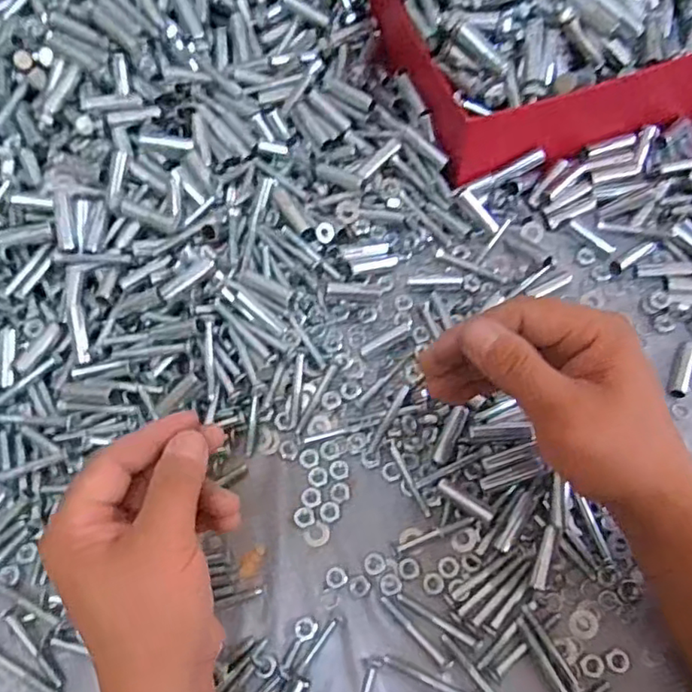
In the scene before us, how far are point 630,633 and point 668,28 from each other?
0.434 meters

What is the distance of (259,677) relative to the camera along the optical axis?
32.1 cm

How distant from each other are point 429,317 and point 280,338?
0.105 metres

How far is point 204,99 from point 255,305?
7.67 inches

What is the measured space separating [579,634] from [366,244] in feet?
0.988

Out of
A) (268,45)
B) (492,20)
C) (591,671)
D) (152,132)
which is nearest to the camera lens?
(591,671)

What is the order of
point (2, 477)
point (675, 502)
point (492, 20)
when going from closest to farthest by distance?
point (675, 502) → point (2, 477) → point (492, 20)

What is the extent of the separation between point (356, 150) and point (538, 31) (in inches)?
5.62

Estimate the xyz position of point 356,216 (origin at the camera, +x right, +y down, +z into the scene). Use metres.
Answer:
(0.009, -0.091, 0.463)

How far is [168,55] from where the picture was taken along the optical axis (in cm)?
52.2

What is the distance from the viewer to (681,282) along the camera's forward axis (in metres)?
0.429

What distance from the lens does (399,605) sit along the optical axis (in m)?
0.337

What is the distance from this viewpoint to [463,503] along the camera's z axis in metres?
0.352

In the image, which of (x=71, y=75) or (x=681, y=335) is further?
(x=71, y=75)

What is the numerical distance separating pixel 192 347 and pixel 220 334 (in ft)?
0.067

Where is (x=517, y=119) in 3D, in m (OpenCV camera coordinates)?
(0.120, -0.151, 0.437)

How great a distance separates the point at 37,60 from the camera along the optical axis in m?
0.504

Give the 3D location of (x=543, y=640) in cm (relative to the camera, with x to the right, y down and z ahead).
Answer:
(11.4, 17.0, 31.7)

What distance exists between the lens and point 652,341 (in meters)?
0.416

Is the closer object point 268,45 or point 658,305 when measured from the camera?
point 658,305

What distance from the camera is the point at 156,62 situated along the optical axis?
0.514 m

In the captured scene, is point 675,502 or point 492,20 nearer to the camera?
point 675,502

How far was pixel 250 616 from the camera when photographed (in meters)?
0.340
